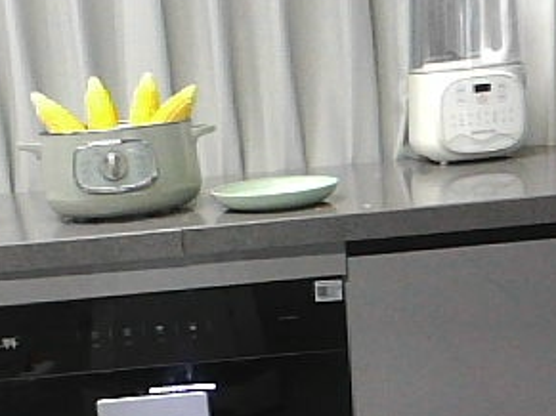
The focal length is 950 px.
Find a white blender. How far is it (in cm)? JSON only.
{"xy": [469, 75], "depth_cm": 167.5}
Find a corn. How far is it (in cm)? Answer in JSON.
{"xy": [60, 123], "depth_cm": 153.1}
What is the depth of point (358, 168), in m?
1.798
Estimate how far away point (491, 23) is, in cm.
170.0
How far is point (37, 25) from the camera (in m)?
1.821
